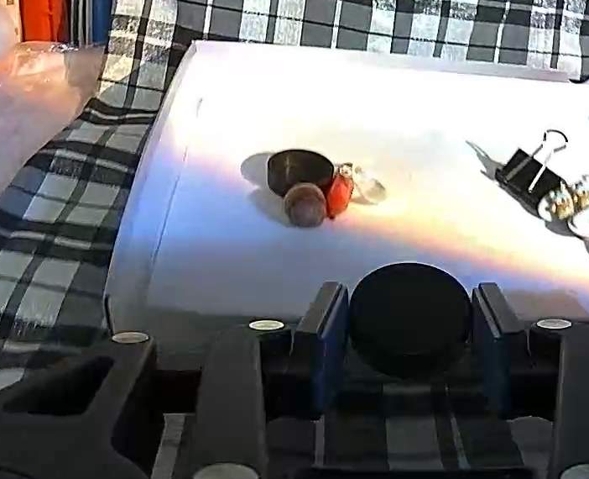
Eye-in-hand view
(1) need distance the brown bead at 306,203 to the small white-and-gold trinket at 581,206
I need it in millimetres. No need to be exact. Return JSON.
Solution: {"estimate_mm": 145}
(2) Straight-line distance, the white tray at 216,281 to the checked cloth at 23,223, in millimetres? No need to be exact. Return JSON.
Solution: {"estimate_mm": 101}
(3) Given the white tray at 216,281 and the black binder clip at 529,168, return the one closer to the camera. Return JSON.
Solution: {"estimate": "white tray"}
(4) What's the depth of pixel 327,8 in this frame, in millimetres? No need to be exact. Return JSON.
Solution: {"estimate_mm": 385}
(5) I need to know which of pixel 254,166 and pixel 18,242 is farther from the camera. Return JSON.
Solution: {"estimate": "pixel 254,166"}
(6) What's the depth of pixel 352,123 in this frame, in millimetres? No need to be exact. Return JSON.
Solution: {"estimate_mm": 370}
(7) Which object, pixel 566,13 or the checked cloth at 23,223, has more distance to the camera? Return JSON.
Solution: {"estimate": "pixel 566,13"}
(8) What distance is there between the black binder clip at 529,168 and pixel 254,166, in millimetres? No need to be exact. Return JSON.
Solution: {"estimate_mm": 149}
